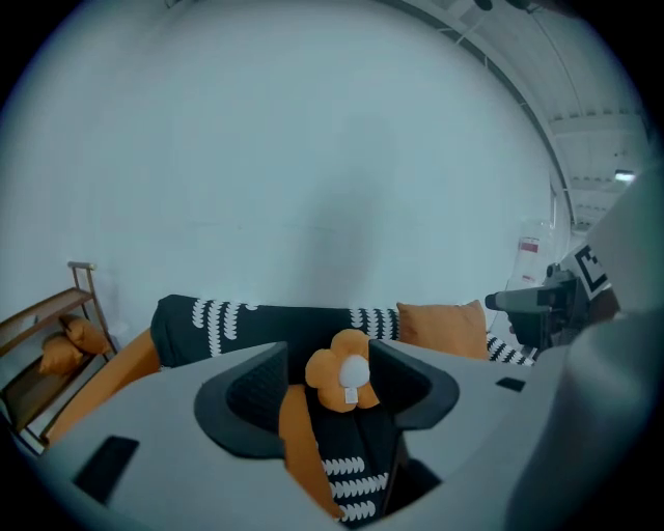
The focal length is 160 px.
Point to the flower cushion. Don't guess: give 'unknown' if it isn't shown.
342,380
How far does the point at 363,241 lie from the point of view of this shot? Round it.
54 centimetres
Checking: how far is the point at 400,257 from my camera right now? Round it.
58 centimetres
